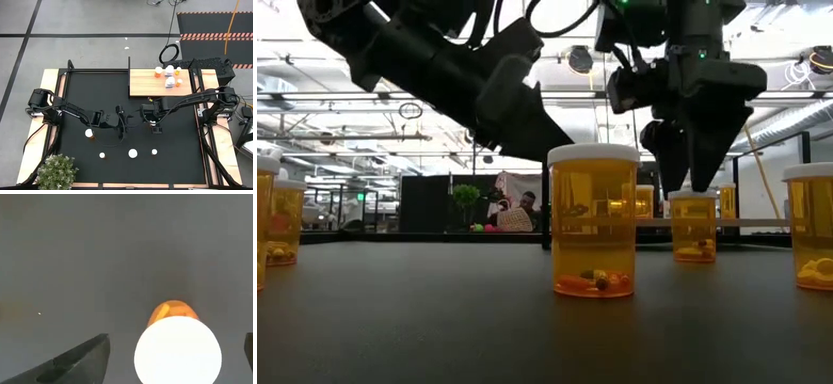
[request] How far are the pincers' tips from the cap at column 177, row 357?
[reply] 0.8 centimetres.
